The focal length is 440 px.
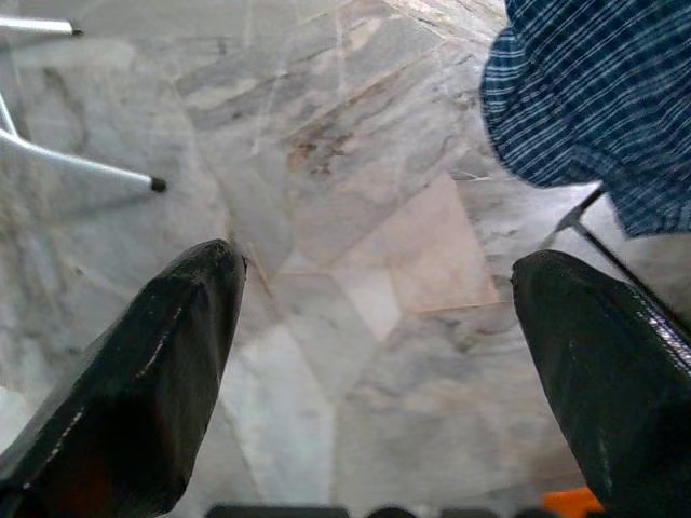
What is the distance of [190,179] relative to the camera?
895mm

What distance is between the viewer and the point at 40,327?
73.4 centimetres

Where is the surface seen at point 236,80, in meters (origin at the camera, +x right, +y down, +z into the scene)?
(-0.256, -0.420, 1.059)

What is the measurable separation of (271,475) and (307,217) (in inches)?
18.36

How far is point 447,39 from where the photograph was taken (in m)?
1.272

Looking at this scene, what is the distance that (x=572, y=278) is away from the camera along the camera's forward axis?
0.079 m

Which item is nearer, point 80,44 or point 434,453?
point 434,453

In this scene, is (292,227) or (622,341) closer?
(622,341)

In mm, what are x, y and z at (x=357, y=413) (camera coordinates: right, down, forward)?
(24, 260, 715)

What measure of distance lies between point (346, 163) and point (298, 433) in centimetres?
56.2

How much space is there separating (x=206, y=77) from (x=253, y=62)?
12.8 centimetres

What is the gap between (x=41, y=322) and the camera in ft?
2.425

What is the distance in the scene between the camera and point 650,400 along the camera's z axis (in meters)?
0.059

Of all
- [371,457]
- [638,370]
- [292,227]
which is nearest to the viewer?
[638,370]

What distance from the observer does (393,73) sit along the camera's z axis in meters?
1.154

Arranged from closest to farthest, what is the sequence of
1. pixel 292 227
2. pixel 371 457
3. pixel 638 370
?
pixel 638 370, pixel 371 457, pixel 292 227

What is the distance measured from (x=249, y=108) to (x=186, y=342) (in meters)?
1.029

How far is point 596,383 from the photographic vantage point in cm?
6.9

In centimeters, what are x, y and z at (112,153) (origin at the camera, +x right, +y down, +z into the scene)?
(-47.3, -20.7, 90.1)

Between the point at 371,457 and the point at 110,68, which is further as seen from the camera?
the point at 110,68

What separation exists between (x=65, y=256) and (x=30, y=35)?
615 millimetres

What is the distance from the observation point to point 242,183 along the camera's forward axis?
905 millimetres

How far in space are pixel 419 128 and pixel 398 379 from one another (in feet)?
1.993
